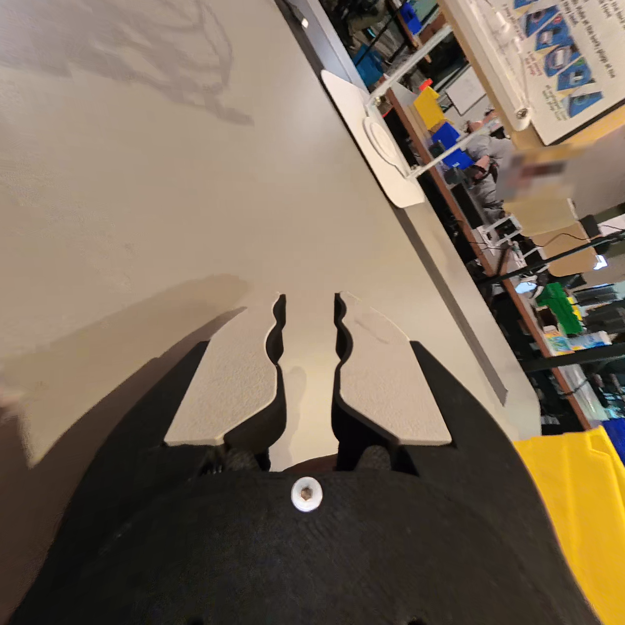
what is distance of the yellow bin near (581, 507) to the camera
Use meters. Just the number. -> 0.178
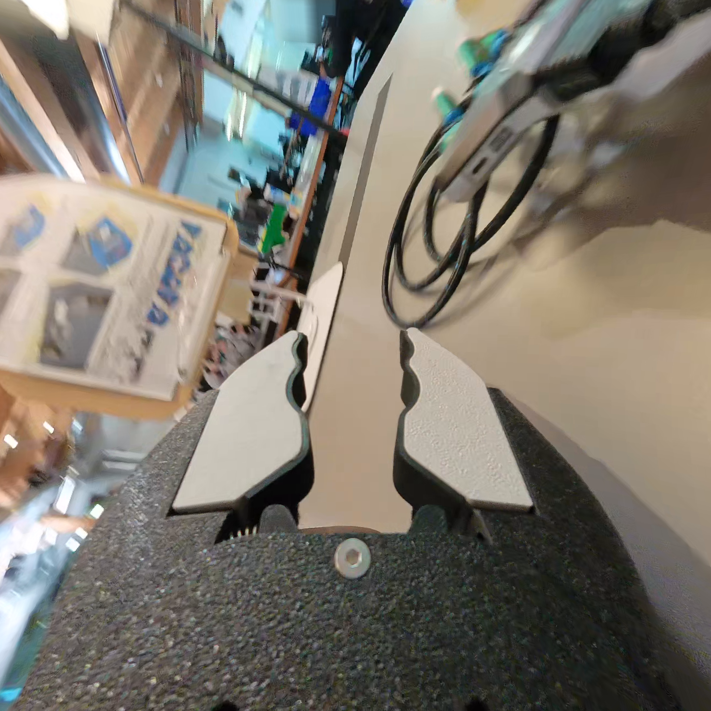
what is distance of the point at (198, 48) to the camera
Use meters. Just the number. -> 0.579
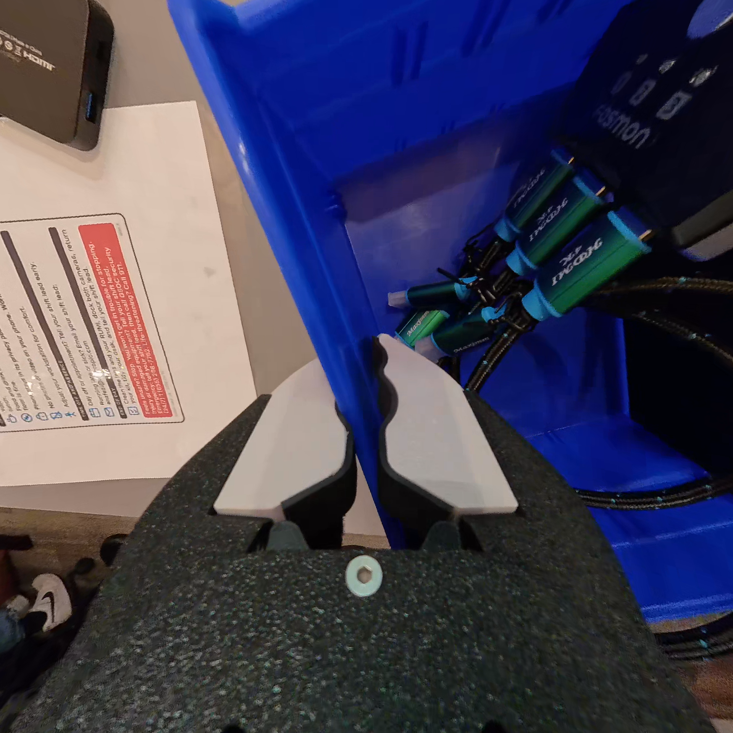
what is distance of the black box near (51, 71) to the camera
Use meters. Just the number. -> 0.134
